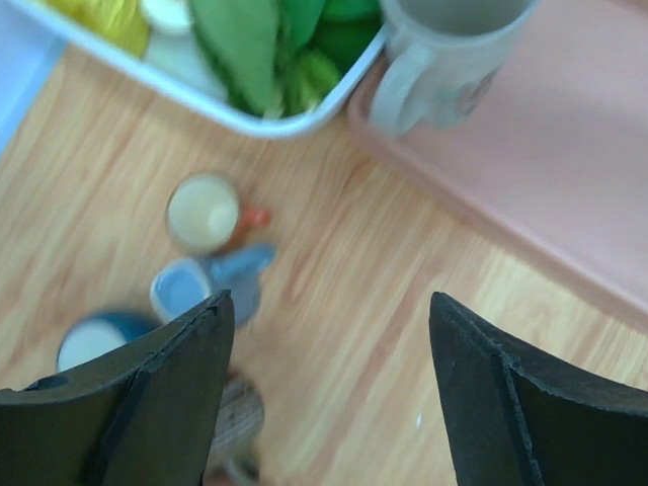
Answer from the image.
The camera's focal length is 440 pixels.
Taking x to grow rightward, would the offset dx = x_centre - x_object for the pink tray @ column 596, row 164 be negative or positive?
negative
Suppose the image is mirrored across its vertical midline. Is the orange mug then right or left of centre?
right
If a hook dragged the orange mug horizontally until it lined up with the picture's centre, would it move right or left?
right
